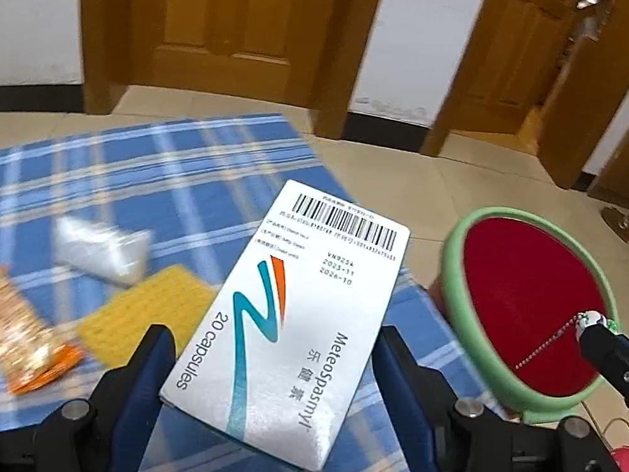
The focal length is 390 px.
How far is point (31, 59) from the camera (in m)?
1.119
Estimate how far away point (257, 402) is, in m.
0.096
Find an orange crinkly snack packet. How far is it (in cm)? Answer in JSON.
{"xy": [12, 329], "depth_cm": 18.4}
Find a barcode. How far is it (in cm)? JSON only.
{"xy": [345, 223], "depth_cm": 12.5}
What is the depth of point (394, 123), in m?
1.386
